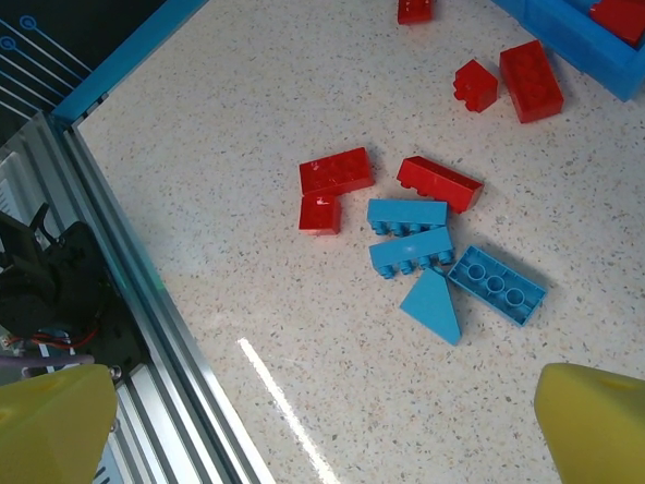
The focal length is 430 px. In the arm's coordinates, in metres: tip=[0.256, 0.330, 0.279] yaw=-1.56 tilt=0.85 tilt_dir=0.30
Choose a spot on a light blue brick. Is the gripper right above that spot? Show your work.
Light blue brick: pixel (404, 217)
Going straight down, the gripper lands at: (431, 380)
Offset right in the picture ≈ -0.007 m
Offset up in the picture ≈ 0.124 m
Picture right, in the arm's axes = (cos(yaw), sin(yaw)) = (cos(-1.56), sin(-1.56)) = (0.011, -1.000)
Picture up, in the arm's axes = (-sin(yaw), cos(yaw)) = (1.000, 0.011)
Move = offset right · picture right + offset up · picture up = -0.007 · (0.011, -1.000) + 0.124 · (1.000, 0.011) = (0.124, 0.008) m
New position = tip + move = (0.256, 0.330) + (0.124, 0.008) = (0.380, 0.338) m
Length of the move = √(0.124² + 0.008²) = 0.124 m
Lined up (within 0.02 m)? 0.124 ≥ 0.02, so no
